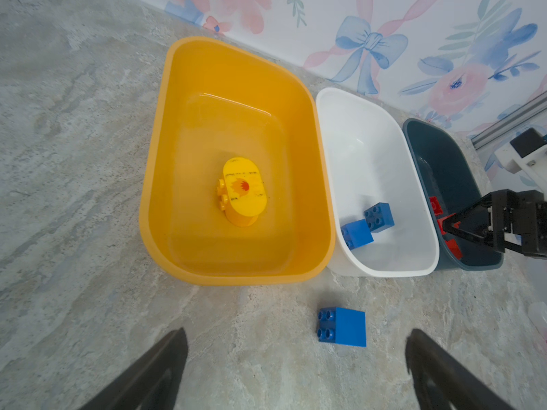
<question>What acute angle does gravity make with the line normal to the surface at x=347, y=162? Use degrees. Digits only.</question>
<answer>1</answer>
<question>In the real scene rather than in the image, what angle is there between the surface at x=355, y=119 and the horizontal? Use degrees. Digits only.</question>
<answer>80</answer>
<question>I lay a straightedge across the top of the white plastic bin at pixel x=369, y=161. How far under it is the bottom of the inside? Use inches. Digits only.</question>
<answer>2.5</answer>
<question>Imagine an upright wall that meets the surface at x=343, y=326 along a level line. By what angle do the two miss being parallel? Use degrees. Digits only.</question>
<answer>87</answer>
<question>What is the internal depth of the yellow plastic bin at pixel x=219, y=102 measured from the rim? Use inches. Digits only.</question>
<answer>2.5</answer>
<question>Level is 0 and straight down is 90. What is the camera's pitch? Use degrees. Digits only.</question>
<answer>57</answer>
